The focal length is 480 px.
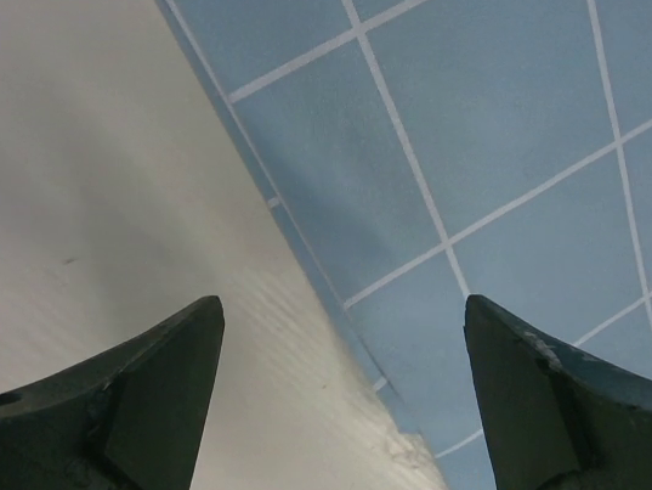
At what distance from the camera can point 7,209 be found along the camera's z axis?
13.9 cm

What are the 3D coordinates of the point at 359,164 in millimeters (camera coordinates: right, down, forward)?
(12, -27, 160)

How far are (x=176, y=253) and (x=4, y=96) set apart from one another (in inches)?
2.46

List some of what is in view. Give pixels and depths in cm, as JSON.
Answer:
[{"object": "cloth", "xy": [499, 135], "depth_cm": 16.8}]

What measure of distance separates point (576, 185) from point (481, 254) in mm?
48

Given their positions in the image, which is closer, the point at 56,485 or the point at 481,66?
the point at 56,485

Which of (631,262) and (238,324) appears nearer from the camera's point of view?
(238,324)

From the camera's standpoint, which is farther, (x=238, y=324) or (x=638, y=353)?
(x=638, y=353)

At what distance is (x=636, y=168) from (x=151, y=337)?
19.3 centimetres

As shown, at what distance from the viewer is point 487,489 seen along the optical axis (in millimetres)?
234

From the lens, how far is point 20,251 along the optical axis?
0.144 meters

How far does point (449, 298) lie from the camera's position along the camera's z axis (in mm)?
187

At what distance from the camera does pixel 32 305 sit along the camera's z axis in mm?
150

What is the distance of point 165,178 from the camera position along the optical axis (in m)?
0.147

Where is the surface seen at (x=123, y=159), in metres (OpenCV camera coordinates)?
(-0.060, -0.025, 0.142)

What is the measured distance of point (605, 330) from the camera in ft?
0.710

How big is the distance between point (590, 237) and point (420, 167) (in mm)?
87

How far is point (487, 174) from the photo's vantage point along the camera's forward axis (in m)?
0.172
